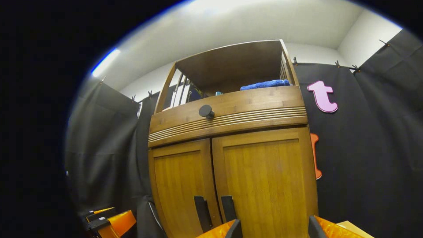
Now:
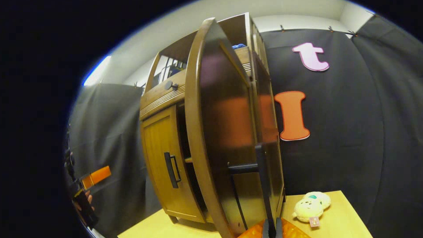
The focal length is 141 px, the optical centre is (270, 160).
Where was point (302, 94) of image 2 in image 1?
[316, 137]
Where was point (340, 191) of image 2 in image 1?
[348, 222]
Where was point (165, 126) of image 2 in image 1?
[190, 162]
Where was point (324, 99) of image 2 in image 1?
[334, 140]
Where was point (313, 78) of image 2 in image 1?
[325, 119]
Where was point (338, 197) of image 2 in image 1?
[350, 227]
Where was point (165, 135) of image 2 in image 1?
[189, 173]
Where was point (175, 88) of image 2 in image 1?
[210, 117]
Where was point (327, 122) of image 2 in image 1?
[337, 161]
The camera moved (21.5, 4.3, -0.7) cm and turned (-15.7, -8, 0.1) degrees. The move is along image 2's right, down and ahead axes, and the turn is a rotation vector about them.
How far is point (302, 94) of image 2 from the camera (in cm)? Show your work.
Match in image 1: (316, 137)
Lens distortion: too large to triangulate
Depth ~ 74.3 cm
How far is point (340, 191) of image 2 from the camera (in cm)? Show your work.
Match in image 1: (348, 222)
Lens distortion: too large to triangulate
Depth ~ 81.2 cm
